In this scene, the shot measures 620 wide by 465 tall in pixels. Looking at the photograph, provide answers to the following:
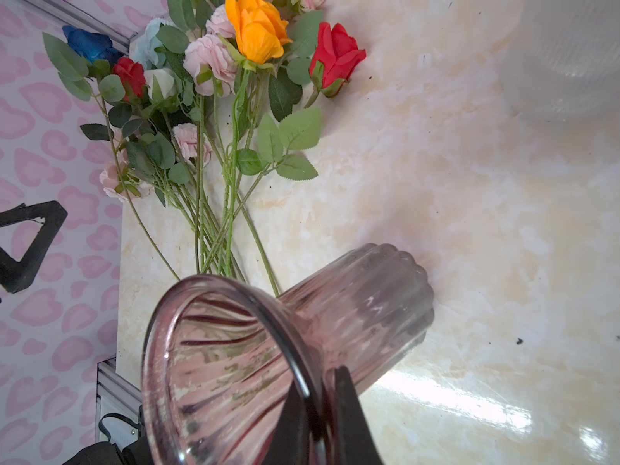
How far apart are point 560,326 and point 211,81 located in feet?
1.527

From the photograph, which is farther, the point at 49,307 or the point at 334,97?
the point at 49,307

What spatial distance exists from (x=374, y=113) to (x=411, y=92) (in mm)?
41

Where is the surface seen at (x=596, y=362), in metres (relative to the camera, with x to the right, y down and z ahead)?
(0.214, 0.090, 0.185)

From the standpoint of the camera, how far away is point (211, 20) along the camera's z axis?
1.176ft

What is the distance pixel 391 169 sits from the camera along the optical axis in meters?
0.273

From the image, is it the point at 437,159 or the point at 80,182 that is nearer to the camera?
the point at 437,159

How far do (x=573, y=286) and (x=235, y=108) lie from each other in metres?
0.381

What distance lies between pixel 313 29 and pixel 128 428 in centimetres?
76.8

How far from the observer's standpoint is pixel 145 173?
0.440 meters

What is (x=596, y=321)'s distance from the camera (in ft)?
0.610

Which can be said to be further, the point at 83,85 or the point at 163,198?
the point at 163,198

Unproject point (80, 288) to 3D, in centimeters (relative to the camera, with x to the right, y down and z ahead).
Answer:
(-53.3, 12.2, 62.2)

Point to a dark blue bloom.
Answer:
(90, 43)

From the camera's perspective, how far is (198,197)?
16.18 inches

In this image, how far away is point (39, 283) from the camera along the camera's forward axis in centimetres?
56.6

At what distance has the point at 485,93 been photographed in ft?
0.748

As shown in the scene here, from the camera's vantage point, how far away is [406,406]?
25.9cm
